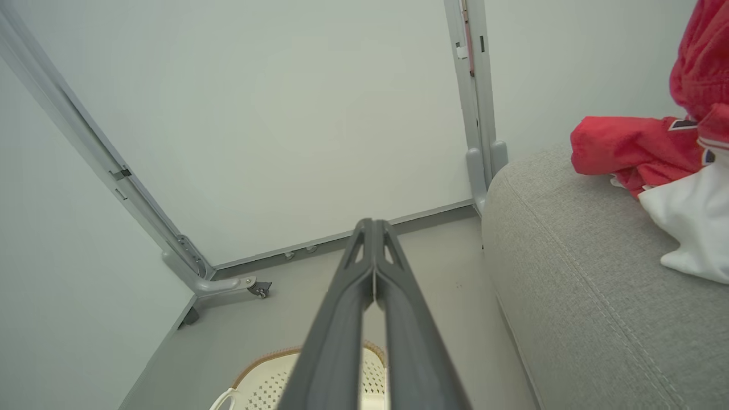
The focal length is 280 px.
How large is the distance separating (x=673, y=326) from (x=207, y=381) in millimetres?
879

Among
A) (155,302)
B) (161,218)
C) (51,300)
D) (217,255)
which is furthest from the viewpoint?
(217,255)

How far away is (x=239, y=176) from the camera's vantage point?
0.814 m

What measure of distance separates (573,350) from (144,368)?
0.896m

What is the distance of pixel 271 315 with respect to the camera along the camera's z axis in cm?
81.1

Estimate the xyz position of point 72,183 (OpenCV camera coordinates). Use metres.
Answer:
(-0.677, -0.049, 0.621)

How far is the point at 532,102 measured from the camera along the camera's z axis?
68.5cm

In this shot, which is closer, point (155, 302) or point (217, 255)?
point (155, 302)

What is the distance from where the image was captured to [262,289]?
0.856 meters

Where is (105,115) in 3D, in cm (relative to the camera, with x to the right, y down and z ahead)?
(-69.7, -23.9, 72.7)

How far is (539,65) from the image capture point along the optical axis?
64.4 cm

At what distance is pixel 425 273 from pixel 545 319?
46.2cm

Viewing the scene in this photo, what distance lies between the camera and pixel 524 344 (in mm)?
360

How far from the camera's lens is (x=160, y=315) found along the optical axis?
75.3 centimetres

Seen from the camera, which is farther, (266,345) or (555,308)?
(266,345)

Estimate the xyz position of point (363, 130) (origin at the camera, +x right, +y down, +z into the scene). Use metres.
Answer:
(0.001, -0.195, 0.737)

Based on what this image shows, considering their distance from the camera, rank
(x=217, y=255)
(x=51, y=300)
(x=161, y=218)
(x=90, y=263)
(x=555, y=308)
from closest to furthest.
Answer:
(x=555, y=308) < (x=51, y=300) < (x=90, y=263) < (x=161, y=218) < (x=217, y=255)

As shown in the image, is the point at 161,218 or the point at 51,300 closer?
the point at 51,300

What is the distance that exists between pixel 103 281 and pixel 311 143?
0.599m

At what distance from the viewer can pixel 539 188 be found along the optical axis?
0.362 meters

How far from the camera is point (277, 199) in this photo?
0.849 m

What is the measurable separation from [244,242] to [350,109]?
56.9 cm

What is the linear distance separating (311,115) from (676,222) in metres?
0.686
